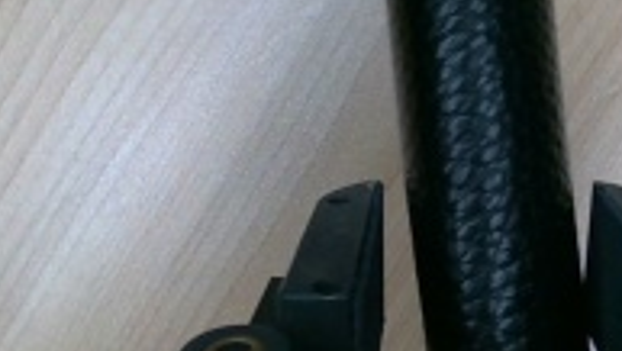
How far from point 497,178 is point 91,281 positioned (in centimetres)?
13.4

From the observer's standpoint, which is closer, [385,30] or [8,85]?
[385,30]

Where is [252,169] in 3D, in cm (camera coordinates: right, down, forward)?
(-1.4, -0.2, 18.3)

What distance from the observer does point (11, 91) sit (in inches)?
7.75

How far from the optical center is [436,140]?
0.298 feet

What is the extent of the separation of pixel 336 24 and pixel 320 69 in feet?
0.040

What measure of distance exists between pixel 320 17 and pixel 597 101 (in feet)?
0.239

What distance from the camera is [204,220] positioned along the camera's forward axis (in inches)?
7.29

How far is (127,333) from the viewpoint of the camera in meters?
0.188

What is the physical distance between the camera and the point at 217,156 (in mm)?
185

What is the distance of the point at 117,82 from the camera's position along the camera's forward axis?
191mm

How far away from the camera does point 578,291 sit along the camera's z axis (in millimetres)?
90

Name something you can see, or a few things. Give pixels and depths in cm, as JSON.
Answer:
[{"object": "pebbled leather skin", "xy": [478, 56], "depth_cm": 8.9}]

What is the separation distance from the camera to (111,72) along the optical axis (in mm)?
192

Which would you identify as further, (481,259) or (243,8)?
(243,8)

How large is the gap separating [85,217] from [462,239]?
129mm

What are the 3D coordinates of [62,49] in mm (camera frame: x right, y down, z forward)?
(-64, -33, 194)

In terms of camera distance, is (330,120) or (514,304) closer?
(514,304)
